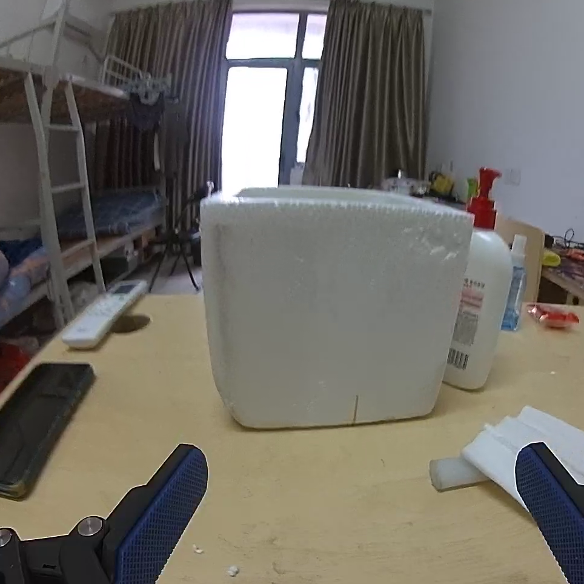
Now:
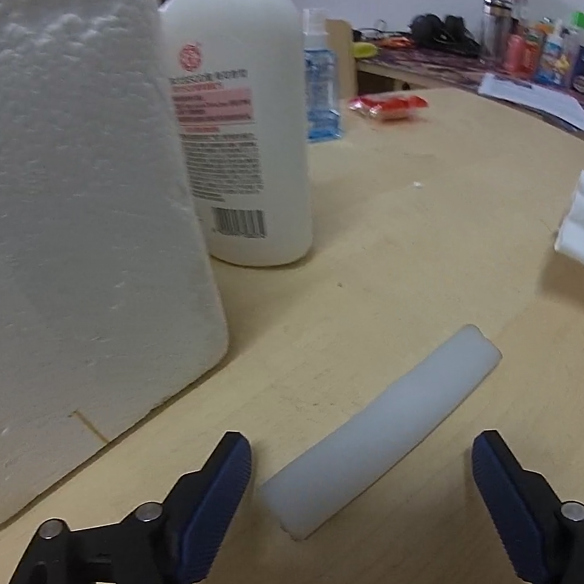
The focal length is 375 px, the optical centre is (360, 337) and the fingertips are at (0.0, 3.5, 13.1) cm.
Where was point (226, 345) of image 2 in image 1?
[431, 410]
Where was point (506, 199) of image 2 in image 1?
out of view
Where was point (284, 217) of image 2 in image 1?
[477, 363]
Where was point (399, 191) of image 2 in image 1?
[540, 373]
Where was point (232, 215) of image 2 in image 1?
[452, 353]
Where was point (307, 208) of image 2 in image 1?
[489, 364]
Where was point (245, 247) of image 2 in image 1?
[452, 372]
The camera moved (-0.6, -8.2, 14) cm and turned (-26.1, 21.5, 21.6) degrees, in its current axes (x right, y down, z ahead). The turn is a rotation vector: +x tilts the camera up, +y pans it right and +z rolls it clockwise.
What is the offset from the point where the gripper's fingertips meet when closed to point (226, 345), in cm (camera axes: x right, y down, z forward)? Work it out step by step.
Match in image 1: (431, 410)
Lens distortion: small
With the camera's turn undone = (431, 410) rotated by (26.1, -21.5, -21.6) degrees = (278, 233)
Parallax in y = 233 - 345 = -112 px
Pixels from centre = 233 - 337 = -104 px
Depth = (focal length · move down - pixels from centre · move ahead) / parallax = (375 · (-8.2) - (-104) · 14) / (-112) = (-3075 - (-1456)) / (-112) = -1619 / (-112) = 14.5 cm
Right of the camera ≈ -5.4 cm
Down from the camera ≈ 0.3 cm
Offset = (right, down, depth) - fingertips = (-5.4, 0.3, 14.5) - (0.0, 3.5, 13.1) = (-5.4, -3.2, 1.4) cm
Is that point where the fingertips would close? no
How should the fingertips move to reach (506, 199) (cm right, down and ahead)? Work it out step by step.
Match in image 1: out of view, so can't triangulate
Estimated depth ≈ 25.2 cm
Right of the camera ≈ 11.0 cm
Down from the camera ≈ -10.4 cm
Offset = (right, down, depth) - fingertips = (11.0, -10.4, 25.2) - (0.0, 3.5, 13.1) = (11.0, -13.9, 12.1) cm
Is that point where the fingertips would close? no
